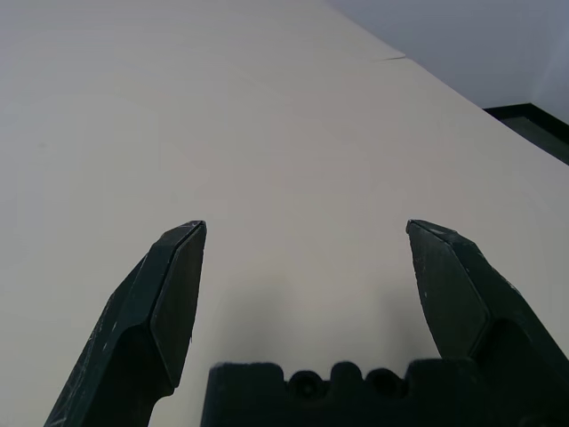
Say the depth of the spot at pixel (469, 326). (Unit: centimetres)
8.1 centimetres
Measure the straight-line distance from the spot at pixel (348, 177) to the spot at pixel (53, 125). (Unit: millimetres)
245 millimetres
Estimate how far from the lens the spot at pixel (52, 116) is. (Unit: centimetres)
30.2 centimetres
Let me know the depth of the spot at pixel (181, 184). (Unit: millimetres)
229 millimetres
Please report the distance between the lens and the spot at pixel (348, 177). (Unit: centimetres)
23.1 centimetres
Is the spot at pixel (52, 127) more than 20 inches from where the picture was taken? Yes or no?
no
